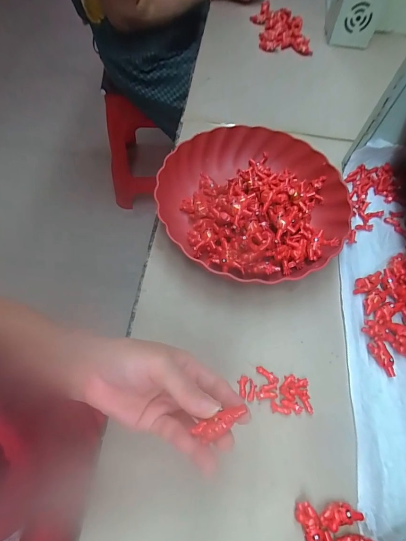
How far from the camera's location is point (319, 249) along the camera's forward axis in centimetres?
35.3

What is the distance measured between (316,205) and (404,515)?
1.140 feet

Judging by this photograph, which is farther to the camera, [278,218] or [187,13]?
[187,13]

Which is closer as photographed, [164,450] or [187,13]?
[164,450]

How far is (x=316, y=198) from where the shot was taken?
15.70 inches

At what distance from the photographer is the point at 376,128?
383mm

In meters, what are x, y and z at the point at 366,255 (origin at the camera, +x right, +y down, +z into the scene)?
(0.214, -0.019, 0.375)

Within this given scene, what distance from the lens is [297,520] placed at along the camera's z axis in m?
0.252

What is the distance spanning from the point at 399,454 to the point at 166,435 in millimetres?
234

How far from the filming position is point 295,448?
0.285 metres

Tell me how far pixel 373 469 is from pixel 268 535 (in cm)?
11.7

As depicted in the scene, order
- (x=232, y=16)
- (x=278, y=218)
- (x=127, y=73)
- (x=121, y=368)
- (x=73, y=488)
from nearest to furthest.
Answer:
(x=121, y=368) < (x=73, y=488) < (x=278, y=218) < (x=232, y=16) < (x=127, y=73)

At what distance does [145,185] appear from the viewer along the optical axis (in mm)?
1161

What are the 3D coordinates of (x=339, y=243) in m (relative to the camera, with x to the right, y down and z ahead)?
(0.163, -0.032, 0.343)

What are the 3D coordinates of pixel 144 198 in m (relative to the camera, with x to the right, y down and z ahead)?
(-0.246, -0.301, 1.225)

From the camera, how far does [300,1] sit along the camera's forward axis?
28.19 inches

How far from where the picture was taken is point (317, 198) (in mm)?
399

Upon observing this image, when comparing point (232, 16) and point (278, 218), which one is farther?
point (232, 16)

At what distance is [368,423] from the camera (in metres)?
0.290

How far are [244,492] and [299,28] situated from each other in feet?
2.634

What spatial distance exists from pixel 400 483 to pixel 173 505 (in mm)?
214

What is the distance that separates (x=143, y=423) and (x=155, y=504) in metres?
0.105

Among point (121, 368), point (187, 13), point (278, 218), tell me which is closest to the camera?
point (121, 368)
